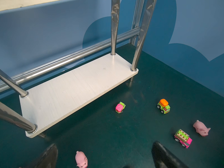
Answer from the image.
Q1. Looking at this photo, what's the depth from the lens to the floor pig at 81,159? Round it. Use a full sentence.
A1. Judging by eye, the floor pig at 81,159 is 26 centimetres from the camera.

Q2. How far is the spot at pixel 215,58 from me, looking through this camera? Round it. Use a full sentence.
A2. From the lens, the spot at pixel 215,58 is about 50 centimetres away.

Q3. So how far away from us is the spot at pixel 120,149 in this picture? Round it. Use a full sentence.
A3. In camera coordinates, the spot at pixel 120,149 has a depth of 31 centimetres.

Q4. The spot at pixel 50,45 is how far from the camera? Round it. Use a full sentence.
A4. The range from the camera to the spot at pixel 50,45 is 44 centimetres.

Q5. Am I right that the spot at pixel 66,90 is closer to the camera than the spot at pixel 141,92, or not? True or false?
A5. true

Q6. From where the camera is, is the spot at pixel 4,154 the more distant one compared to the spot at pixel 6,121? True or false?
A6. true

